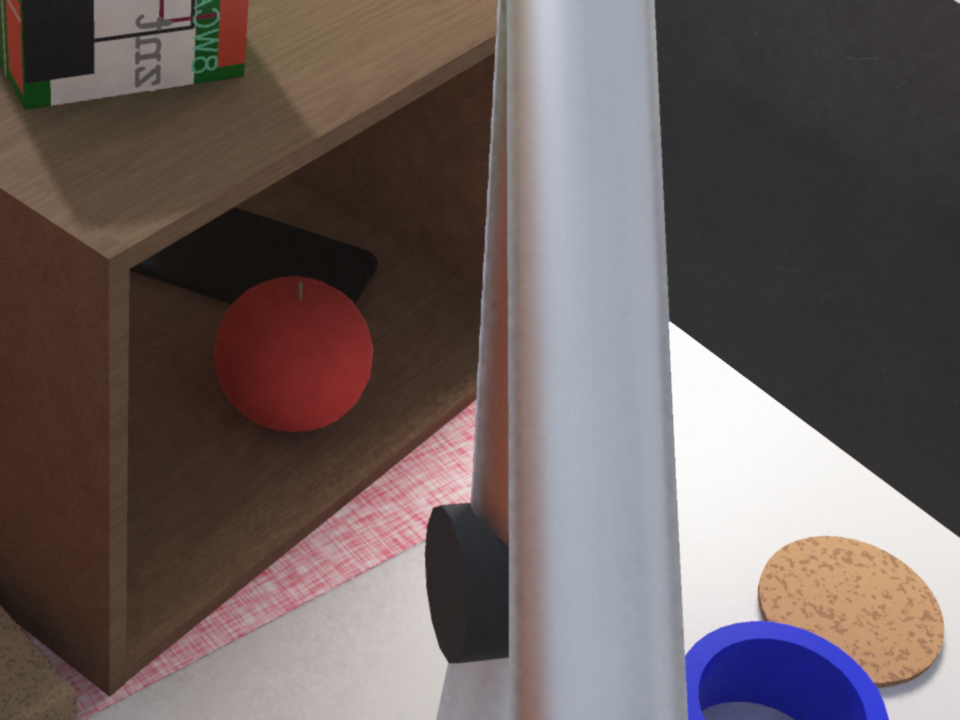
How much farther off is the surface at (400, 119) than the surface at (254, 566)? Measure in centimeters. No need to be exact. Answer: 15 cm
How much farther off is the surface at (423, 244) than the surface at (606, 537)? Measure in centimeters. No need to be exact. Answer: 60 cm
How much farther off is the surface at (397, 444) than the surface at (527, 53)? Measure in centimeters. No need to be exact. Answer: 42 cm
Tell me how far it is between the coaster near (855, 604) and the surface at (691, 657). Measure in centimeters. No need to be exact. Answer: 14 cm
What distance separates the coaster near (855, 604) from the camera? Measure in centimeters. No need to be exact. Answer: 86 cm
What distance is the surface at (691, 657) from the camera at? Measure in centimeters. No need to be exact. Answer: 76 cm
